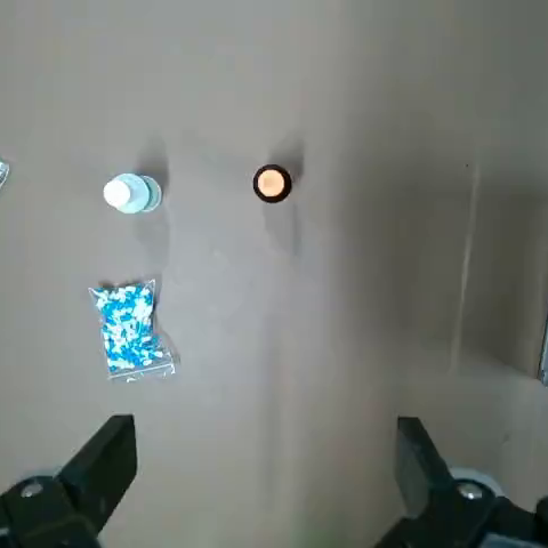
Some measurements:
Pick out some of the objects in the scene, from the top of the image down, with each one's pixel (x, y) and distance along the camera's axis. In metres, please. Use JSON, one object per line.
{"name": "white bottle", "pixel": [128, 193], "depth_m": 0.484}
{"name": "clear plastic packet", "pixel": [134, 347], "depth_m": 0.605}

